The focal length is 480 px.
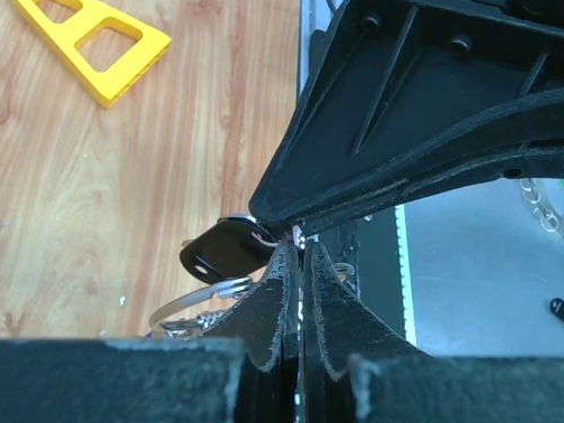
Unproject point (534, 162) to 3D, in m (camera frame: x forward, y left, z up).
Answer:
(0.144, -0.078, 0.015)

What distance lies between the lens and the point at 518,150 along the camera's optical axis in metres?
0.139

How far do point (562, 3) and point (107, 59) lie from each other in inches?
15.77

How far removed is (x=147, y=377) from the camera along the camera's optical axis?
34 millimetres

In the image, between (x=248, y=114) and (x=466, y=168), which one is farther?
(x=248, y=114)

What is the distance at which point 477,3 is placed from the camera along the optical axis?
13.0cm

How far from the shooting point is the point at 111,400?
33 millimetres

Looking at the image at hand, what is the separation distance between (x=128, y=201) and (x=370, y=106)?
0.297m

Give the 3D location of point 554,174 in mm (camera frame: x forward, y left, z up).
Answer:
(148, -86, 12)

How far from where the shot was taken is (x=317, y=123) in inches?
6.00

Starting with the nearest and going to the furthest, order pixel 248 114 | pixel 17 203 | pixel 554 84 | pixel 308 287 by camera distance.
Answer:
pixel 308 287 < pixel 554 84 < pixel 17 203 < pixel 248 114

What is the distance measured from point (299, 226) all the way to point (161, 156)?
30.0 centimetres

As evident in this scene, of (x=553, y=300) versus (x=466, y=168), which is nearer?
(x=466, y=168)

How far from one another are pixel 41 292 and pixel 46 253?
0.029m

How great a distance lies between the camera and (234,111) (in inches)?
18.78

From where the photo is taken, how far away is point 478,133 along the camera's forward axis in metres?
0.128

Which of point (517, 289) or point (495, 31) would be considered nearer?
point (495, 31)

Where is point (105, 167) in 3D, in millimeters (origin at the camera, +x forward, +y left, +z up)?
(400, 143, 36)

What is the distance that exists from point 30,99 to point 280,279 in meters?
0.360

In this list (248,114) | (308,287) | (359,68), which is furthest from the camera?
(248,114)

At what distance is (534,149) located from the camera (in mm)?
139

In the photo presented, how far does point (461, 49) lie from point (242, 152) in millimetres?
338

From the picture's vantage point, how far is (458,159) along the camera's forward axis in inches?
5.42
